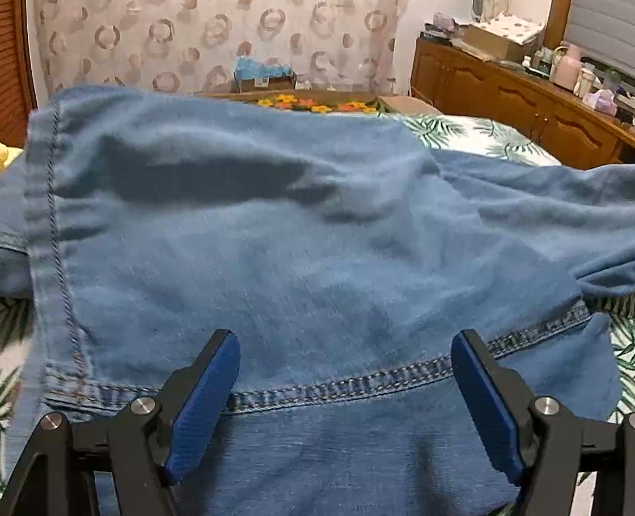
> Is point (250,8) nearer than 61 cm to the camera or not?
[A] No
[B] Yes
[A] No
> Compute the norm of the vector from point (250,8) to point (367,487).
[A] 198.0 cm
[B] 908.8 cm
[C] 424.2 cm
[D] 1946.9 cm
[A] 198.0 cm
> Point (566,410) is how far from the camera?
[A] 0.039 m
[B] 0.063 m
[B] 0.063 m
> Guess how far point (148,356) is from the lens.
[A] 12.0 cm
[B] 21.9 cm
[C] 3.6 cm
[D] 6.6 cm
[A] 12.0 cm
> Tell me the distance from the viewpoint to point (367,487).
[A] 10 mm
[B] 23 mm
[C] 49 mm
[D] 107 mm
[D] 107 mm
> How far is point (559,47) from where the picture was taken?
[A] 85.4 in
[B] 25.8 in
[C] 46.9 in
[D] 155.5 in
[C] 46.9 in
